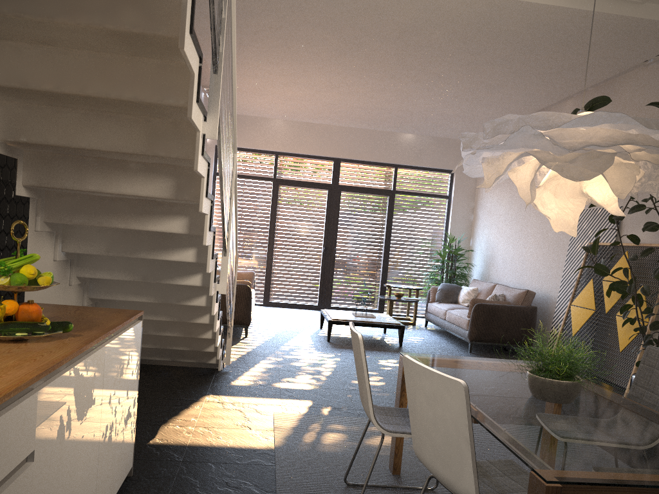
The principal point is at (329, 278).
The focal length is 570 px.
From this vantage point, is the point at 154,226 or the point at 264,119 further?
the point at 264,119

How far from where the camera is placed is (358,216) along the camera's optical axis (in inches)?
431

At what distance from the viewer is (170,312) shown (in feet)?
14.2

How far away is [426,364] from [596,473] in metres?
1.43

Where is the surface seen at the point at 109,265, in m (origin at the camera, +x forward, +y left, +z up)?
(3.68, 1.43, 0.08)

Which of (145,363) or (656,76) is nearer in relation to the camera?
(145,363)

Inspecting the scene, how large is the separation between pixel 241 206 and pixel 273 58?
4269 millimetres

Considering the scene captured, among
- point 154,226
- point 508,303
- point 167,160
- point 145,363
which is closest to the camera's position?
point 167,160

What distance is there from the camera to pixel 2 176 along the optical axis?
257 cm

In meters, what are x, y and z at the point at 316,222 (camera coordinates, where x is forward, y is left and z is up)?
(10.87, 0.24, 1.07)

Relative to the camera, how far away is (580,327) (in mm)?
6510

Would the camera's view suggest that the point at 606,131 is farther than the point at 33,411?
Yes

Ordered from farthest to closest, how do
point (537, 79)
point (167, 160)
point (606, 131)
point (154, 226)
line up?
point (537, 79)
point (154, 226)
point (167, 160)
point (606, 131)

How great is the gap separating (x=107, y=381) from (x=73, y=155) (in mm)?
1152

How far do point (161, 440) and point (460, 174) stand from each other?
8704 millimetres

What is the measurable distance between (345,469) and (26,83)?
8.32 feet

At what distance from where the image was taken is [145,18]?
6.34 ft

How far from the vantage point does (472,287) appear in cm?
954

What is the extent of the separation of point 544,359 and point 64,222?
2.53m

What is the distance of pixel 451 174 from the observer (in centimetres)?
1101

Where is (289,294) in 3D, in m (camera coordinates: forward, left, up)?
(10.91, 0.76, -0.32)

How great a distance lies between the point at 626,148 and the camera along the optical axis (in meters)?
2.27

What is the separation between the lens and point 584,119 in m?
2.04
